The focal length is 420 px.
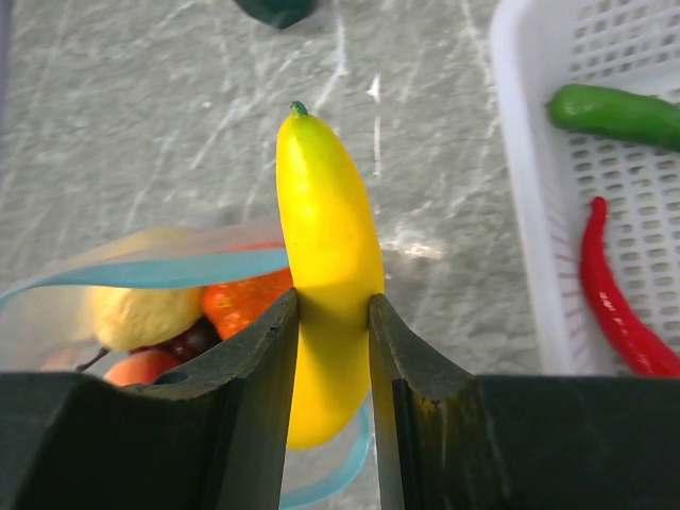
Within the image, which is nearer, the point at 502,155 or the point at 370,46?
the point at 502,155

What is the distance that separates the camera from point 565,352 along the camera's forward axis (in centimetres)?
19.8

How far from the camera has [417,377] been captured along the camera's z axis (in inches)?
3.03

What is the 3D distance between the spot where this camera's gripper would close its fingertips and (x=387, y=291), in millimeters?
193

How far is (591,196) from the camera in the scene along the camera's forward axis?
0.949ft

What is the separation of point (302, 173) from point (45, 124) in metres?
0.539

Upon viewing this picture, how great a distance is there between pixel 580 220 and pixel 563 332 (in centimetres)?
12.2

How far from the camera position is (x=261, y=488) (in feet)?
0.275

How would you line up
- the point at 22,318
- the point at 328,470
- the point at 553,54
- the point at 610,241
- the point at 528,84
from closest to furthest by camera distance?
the point at 528,84 → the point at 553,54 → the point at 610,241 → the point at 328,470 → the point at 22,318

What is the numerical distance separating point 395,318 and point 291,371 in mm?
34

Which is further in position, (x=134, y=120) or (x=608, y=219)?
(x=134, y=120)

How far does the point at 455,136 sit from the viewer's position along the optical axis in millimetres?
331

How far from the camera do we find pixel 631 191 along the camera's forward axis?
0.917 feet

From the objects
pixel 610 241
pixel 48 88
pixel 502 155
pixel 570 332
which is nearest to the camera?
pixel 570 332

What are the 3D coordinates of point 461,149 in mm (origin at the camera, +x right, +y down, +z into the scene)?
(89, -81, 328)

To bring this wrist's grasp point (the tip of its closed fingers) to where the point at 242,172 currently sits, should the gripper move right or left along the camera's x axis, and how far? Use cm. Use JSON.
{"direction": "left", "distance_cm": 9.5}

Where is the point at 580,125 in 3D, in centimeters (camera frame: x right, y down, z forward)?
(15.4, -8.4, 27.5)

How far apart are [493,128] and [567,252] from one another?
117 mm

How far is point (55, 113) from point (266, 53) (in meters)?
0.294

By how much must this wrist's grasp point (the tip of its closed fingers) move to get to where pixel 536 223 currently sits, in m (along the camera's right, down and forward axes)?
(0.099, -0.033, 0.058)

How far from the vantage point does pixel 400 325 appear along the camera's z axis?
0.367 ft

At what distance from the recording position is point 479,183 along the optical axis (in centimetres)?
32.1

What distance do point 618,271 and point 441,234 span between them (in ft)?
0.401

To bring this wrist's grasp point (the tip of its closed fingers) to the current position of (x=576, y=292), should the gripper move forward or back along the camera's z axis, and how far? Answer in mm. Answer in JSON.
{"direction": "forward", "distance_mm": 109}

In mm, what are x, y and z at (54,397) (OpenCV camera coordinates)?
(-23, 12, 33)

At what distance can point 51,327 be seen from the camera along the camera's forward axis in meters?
0.455

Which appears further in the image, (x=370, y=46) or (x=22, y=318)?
(x=22, y=318)
